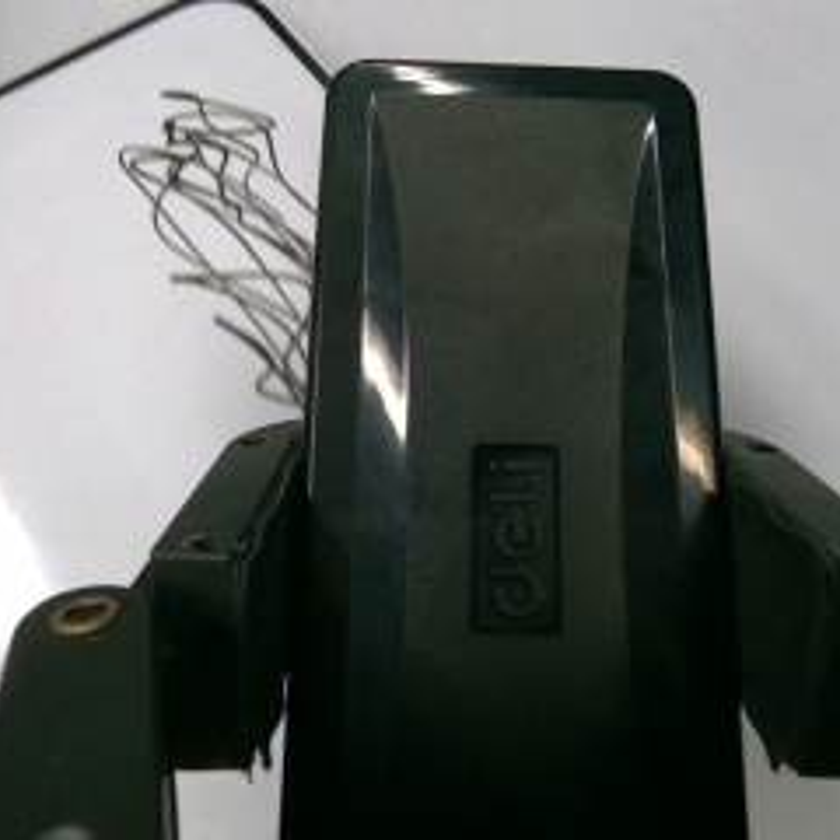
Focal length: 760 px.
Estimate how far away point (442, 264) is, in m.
0.082
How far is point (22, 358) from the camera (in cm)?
17.4
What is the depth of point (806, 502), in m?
0.071
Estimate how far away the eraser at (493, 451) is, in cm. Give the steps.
True size ≈ 4.2 cm
Endpoints: (309, 451), (719, 451)
Size in the image = 719 - 309 = 410 px
Depth = focal length × true size / size in the image = 760 × 4.2 / 410 = 7.8 cm
